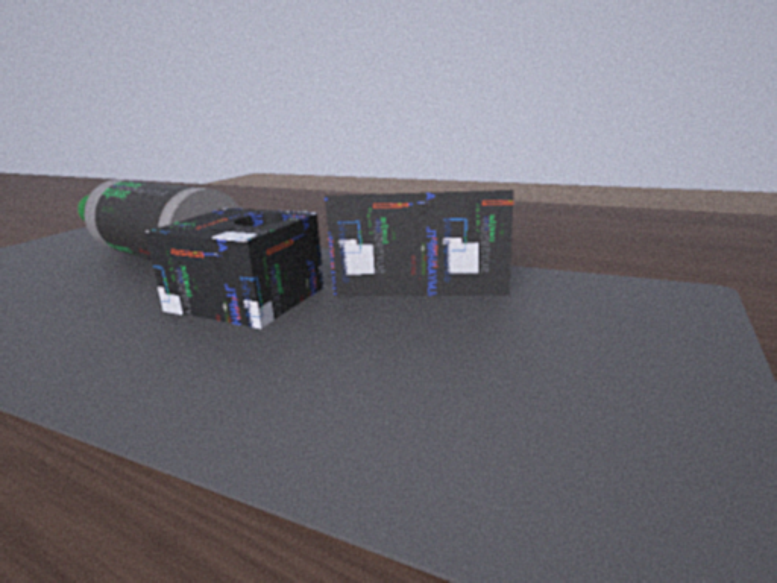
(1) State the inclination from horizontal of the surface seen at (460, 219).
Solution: 90°
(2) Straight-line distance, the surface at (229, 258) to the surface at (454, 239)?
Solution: 13.9 cm
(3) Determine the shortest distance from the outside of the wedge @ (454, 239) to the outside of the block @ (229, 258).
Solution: 1.1 cm
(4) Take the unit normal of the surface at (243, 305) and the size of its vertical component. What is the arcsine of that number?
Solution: 0°
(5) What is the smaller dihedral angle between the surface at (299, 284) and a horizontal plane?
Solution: 90°
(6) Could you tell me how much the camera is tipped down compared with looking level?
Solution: 21°
